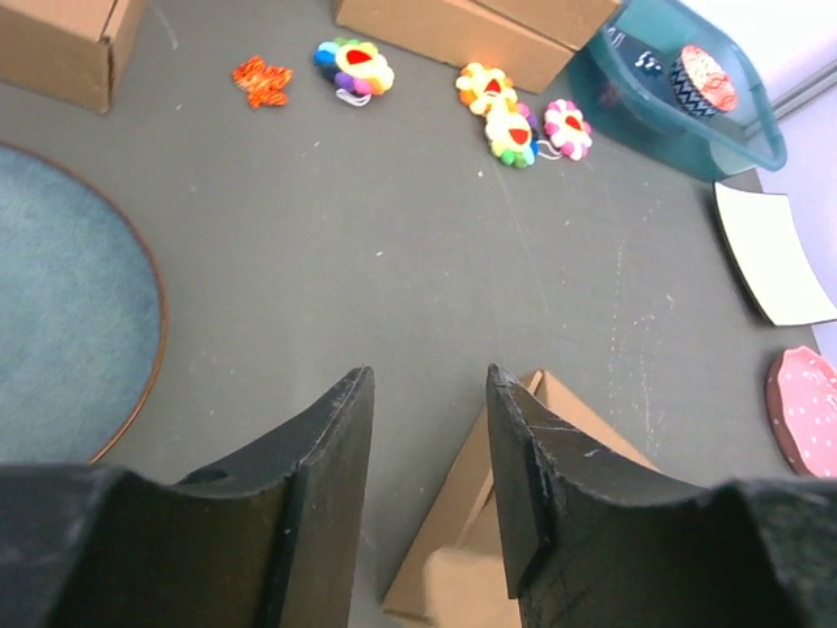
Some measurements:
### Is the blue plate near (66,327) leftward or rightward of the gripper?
left

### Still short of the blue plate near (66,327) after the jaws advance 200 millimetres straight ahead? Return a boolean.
False

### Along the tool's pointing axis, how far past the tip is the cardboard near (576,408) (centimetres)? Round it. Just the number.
11

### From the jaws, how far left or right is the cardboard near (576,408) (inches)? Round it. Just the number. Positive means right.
4

